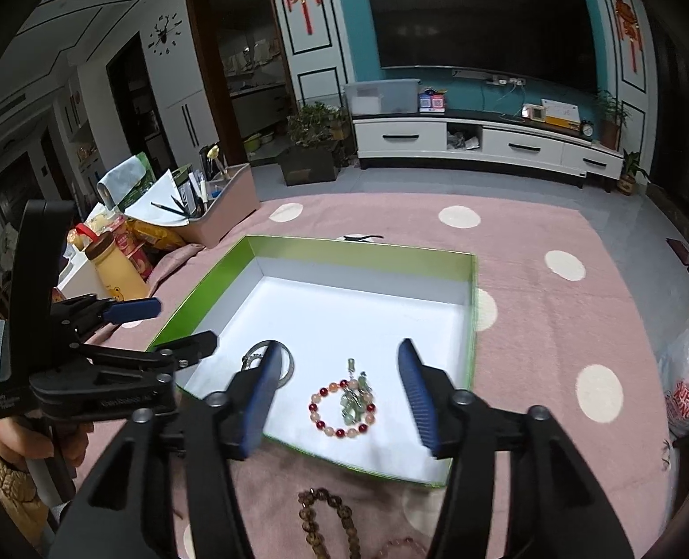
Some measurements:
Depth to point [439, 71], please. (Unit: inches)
54.7 inches.

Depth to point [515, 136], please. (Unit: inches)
50.5 inches.

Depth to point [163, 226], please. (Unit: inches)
17.5 inches.

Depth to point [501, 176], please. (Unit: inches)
58.8 inches.

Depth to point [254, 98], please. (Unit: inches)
105.2 inches.

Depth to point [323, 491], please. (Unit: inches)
6.4 inches.

